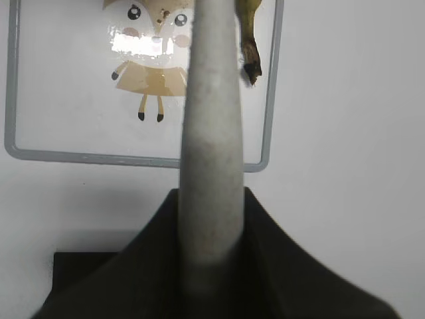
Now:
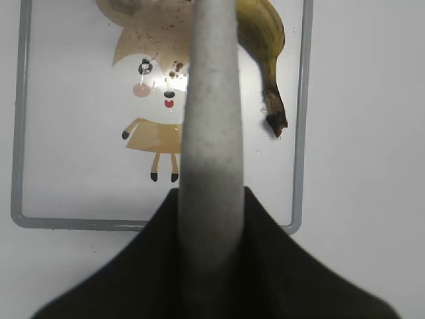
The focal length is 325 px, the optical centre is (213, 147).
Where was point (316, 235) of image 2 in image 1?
[281, 171]
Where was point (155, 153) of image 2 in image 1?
[142, 95]
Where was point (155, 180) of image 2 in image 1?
[142, 119]
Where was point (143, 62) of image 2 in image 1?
[132, 7]
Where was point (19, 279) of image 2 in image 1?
[12, 208]
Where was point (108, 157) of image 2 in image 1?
[98, 96]
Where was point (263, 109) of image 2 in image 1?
[241, 59]
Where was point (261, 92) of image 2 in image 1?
[239, 43]
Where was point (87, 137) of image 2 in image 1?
[78, 76]
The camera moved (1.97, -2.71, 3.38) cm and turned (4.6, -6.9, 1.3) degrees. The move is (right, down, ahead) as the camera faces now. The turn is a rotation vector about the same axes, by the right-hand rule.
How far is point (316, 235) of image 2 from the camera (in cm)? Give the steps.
Same point in image 1: (281, 171)
Lens distortion: small
Without the rotation = (281, 171) rotated by (-4.6, 6.9, -1.3) degrees = (325, 197)
Shift in y = 197 - 235 = -38 px
Pixels from centre = 197 - 147 = 50 px
Depth = (focal length · move down - pixels from centre · move ahead) / shift = (325 · (-2.71) - 50 · 3.38) / (-38) = (-880.75 - 169) / (-38) = -1049.75 / (-38) = 27.6 cm
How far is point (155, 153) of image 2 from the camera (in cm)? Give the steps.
Same point in image 1: (142, 95)
Lens distortion: small
Without the rotation = (142, 95) rotated by (-4.6, 6.9, -1.3) degrees = (182, 123)
Shift in y = 123 - 153 = -30 px
Pixels from centre = 123 - 147 = -24 px
Depth = (focal length · move down - pixels from centre · move ahead) / shift = (325 · (-2.71) - (-24) · 3.38) / (-30) = (-880.75 - (-81.12)) / (-30) = -799.63 / (-30) = 26.7 cm
